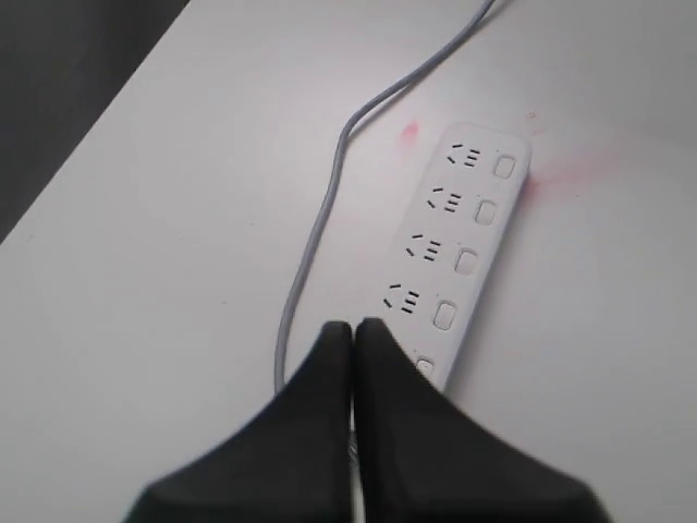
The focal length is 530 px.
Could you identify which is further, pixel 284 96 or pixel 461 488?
pixel 284 96

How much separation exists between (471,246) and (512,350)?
0.256 feet

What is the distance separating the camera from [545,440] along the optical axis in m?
0.351

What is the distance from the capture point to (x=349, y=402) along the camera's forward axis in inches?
4.18

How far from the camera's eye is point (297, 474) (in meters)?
0.061

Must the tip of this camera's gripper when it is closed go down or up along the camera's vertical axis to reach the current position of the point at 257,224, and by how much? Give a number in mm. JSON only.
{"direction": "up", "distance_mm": 42}

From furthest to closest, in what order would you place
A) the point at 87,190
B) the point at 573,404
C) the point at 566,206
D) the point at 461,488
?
the point at 87,190
the point at 566,206
the point at 573,404
the point at 461,488

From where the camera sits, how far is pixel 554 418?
35.6 centimetres

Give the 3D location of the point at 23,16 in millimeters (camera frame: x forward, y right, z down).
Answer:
(913, -545, -372)

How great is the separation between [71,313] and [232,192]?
0.542ft

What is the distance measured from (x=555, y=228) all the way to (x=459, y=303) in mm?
110

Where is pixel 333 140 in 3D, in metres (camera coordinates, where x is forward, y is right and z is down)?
(0.476, -0.011, -0.086)

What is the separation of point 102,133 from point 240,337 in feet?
0.849

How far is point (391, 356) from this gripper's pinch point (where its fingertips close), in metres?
0.025

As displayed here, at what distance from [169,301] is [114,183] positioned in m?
0.136

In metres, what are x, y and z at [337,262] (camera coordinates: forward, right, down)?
(0.427, -0.007, 0.020)

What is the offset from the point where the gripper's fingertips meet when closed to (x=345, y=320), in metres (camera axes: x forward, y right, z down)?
(0.285, -0.002, 0.031)

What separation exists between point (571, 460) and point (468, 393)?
0.073 m

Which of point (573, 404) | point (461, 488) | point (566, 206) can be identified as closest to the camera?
point (461, 488)

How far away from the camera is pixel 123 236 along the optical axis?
0.471 m

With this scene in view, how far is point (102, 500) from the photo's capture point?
383mm

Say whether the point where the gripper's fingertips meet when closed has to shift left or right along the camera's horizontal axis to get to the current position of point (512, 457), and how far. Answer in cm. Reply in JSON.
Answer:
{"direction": "right", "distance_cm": 1.8}

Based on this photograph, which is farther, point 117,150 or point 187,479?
point 117,150

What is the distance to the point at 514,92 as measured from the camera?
1.530 feet

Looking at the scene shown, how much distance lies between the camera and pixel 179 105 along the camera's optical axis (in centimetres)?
52.3

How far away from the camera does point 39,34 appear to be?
92.9 cm

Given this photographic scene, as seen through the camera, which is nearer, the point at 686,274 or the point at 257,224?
the point at 686,274
